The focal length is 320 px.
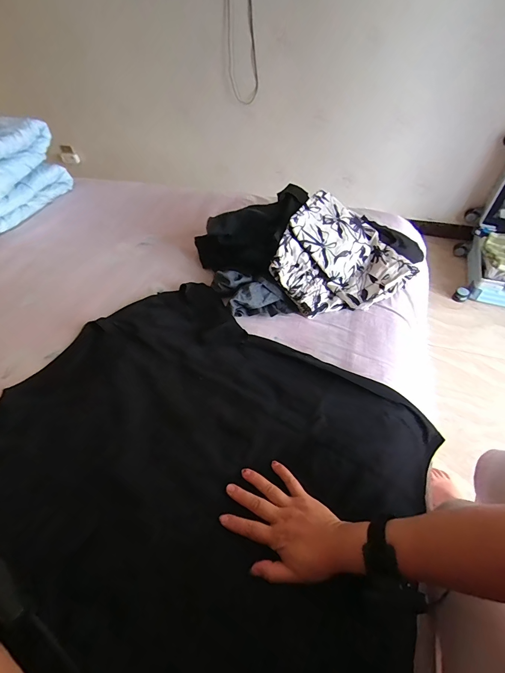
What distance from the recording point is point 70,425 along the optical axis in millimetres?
543

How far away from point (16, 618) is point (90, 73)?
233.2cm

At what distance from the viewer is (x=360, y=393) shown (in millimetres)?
557

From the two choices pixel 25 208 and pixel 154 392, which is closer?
pixel 154 392

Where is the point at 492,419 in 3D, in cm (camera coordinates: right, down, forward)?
(77.2, 26.7, 102.3)

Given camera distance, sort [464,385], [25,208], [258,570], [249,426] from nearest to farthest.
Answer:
1. [258,570]
2. [249,426]
3. [25,208]
4. [464,385]

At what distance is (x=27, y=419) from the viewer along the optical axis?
54.4 centimetres

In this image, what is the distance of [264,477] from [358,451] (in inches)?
6.20

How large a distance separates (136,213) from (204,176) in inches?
42.87

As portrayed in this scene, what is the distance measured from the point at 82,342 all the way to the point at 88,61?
1907 mm

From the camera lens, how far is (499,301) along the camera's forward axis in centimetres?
132.3

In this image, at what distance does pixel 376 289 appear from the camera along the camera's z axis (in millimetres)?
701

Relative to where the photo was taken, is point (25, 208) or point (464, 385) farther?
point (464, 385)

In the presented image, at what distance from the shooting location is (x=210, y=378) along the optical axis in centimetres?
58.1

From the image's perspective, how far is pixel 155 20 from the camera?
4.714ft

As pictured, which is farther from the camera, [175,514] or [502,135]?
[502,135]

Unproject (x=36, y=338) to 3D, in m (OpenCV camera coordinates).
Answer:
(-0.450, 0.005, 0.662)

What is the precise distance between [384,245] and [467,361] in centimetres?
69.6

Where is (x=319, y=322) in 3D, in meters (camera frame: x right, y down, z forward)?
(0.141, -0.030, 0.671)

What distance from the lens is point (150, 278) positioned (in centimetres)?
79.0

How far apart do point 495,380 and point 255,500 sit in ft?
3.648

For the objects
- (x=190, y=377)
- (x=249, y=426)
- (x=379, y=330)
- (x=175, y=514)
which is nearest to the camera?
(x=175, y=514)

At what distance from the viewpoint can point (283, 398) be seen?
56.0 cm
